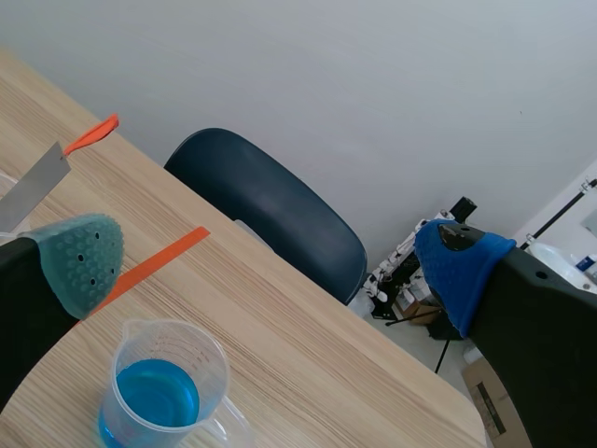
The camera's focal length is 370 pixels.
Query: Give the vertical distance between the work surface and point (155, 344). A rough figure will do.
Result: 6 centimeters
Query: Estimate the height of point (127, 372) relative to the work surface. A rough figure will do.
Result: 3 centimeters
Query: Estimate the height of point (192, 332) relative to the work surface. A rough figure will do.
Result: 8 centimeters
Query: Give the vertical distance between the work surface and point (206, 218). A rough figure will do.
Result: 0 centimeters
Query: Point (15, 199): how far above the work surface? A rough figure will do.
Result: 9 centimeters
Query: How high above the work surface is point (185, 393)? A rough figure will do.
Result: 3 centimeters
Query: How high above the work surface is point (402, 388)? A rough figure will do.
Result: 0 centimeters
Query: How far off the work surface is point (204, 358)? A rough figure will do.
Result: 7 centimeters
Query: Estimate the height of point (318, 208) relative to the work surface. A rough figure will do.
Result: 6 centimeters
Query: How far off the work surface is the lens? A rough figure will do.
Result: 36 centimeters
